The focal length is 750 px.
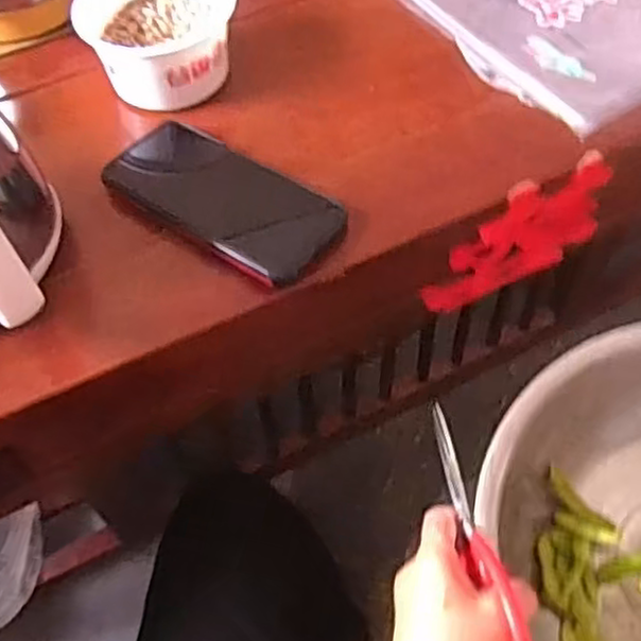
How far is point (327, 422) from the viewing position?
1.11 m

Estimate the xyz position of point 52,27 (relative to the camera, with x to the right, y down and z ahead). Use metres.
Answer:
(-0.234, -0.257, 0.622)

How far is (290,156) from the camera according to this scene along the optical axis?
0.53m

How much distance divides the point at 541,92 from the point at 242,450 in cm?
64.9

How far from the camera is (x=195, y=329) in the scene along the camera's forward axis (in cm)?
45.7

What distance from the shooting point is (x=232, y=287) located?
0.46 m

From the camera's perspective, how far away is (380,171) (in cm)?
51.6

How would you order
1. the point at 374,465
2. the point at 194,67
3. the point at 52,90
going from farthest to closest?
1. the point at 374,465
2. the point at 52,90
3. the point at 194,67

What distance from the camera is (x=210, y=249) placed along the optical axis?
1.583ft

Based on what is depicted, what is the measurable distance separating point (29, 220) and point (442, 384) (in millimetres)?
815

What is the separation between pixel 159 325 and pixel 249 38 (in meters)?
0.28

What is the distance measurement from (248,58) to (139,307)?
0.24 metres

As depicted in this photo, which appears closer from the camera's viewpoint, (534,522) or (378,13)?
(534,522)

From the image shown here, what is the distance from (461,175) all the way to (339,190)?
86 millimetres

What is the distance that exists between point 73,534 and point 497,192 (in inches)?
32.99

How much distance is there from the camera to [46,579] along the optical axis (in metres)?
1.07

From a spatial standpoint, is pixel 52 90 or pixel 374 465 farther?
pixel 374 465

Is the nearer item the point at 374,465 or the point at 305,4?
the point at 305,4

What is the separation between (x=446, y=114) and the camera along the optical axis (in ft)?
1.79

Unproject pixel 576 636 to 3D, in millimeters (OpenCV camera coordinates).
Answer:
(164, 199, 512)

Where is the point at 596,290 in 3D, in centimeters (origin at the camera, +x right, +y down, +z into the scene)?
(43.6, -5.4, 119.9)

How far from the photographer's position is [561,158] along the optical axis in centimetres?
51.6

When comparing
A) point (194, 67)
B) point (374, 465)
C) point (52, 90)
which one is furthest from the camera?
point (374, 465)
